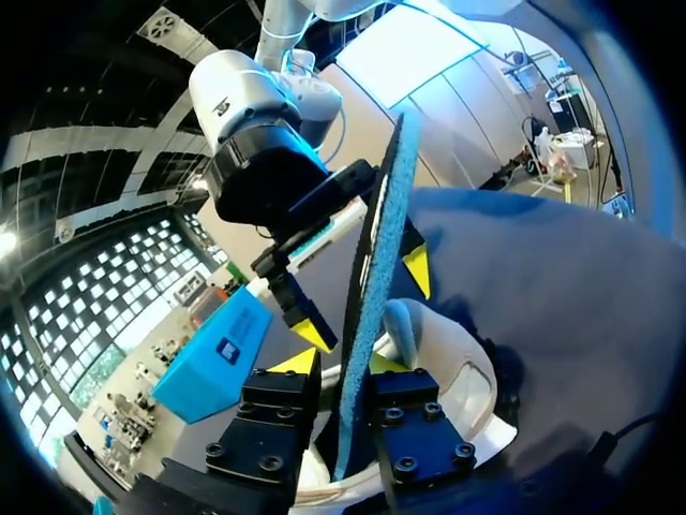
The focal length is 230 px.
range to the insole at (370,291) (centimetres): 6.5
the surface at (478,265) depth estimate (centimetres): 24.5
camera range to the surface at (402,99) (centimetres): 136.1
farther from viewpoint the surface at (236,393) vs the surface at (314,119): surface at (236,393)
the surface at (258,431) depth estimate (centimetres): 5.2
the surface at (339,356) distance from viewpoint (centimetres): 30.0
